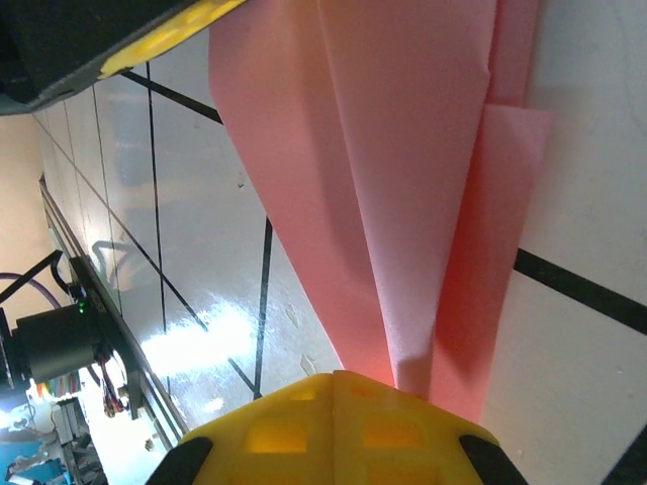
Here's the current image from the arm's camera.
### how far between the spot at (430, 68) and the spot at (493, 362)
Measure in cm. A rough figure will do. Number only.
6

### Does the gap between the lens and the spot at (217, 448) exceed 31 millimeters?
yes

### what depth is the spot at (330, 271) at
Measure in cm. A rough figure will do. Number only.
10

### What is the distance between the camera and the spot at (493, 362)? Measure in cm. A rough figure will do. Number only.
8

